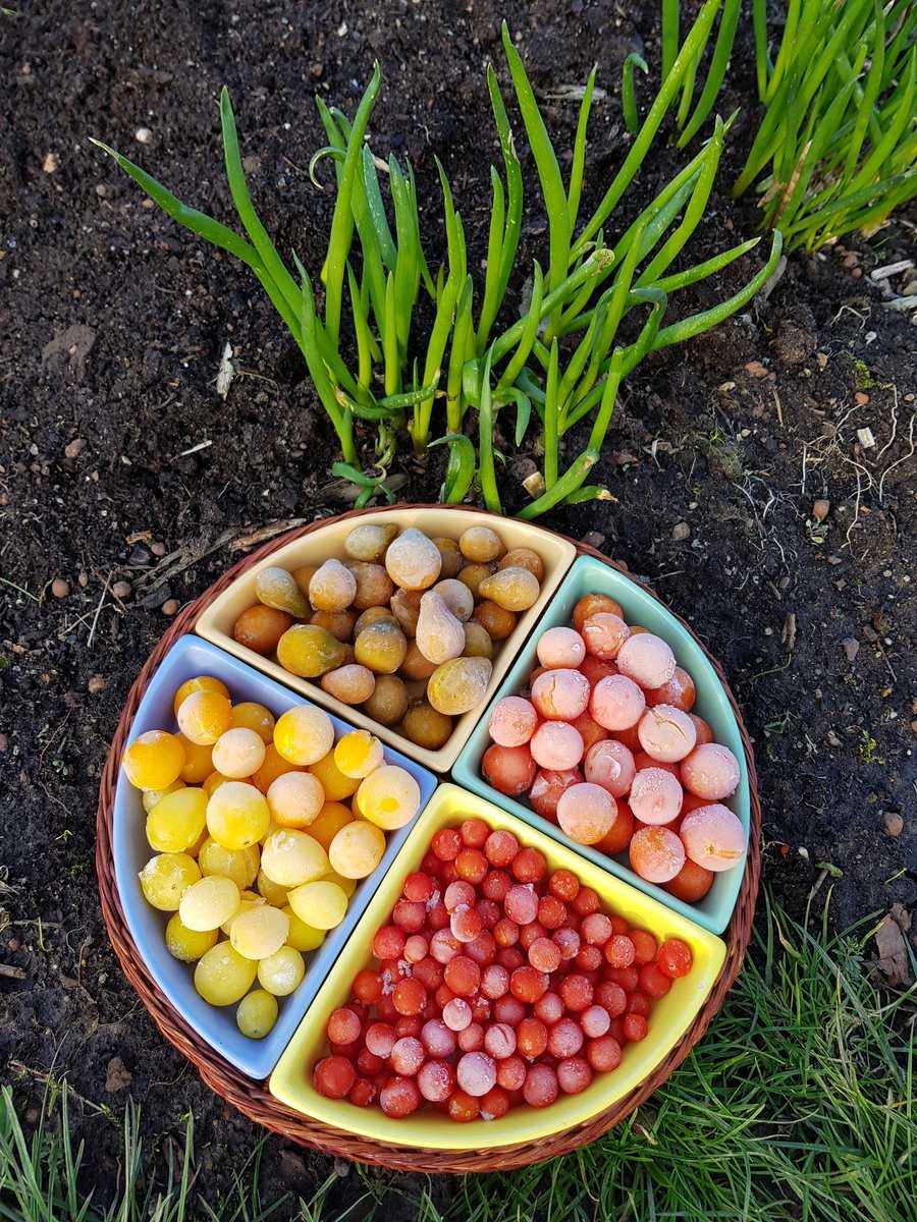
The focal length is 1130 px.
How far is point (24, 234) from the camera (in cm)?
60.8
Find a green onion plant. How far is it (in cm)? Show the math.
Pixel: (463, 313)
Edge pixels: (291, 332), (775, 234)
Size in the image = √((775 − 291)² + (332 − 234)²) = 494 px
Actual size ≈ 21.8 cm
Depth = focal length × actual size / size in the image = 1130 × 21.8 / 494 = 49.9 cm
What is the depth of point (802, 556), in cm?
59.6
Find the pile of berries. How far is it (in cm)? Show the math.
Pixel: (493, 988)
Edge pixels: (313, 1071), (680, 940)
Size in the image = √((680 − 313)² + (1071 − 940)²) = 390 px
Actual size ≈ 15.7 cm
Depth = focal length × actual size / size in the image = 1130 × 15.7 / 390 = 45.5 cm
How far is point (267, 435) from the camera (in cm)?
58.8
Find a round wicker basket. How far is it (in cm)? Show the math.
Pixel: (257, 1093)
Edge pixels: (96, 843), (667, 1073)
Size in the image = √((667 − 96)² + (1073 − 843)²) = 616 px
Actual size ≈ 24.4 cm
Depth = focal length × actual size / size in the image = 1130 × 24.4 / 616 = 44.8 cm
